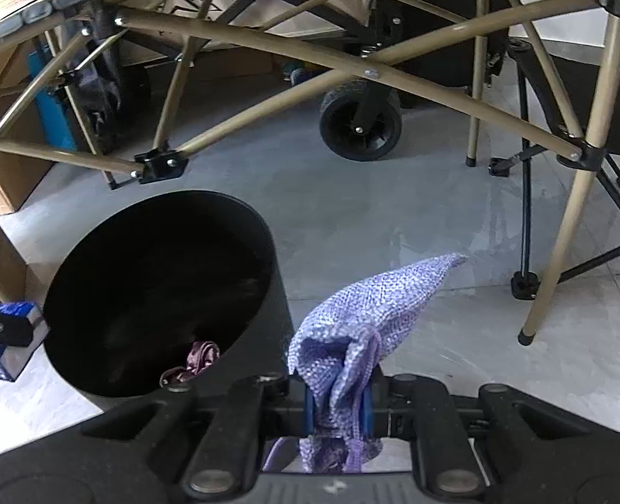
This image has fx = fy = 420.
the surface at <241, 455> distance to camera: 2.5 inches
Euclidean the surface at <109, 384>–the surface at <267, 146>: 27.0 inches
spatial distance the surface at <17, 282> to the surface at <303, 266>: 23.3 inches
dist the surface at <575, 50> to the surface at <241, 455>: 62.8 inches
depth of the surface at <267, 146>: 36.8 inches
the surface at <17, 282> z distance from camera: 27.5 inches
larger camera distance the surface at <303, 266> or the surface at <575, 50>: the surface at <575, 50>
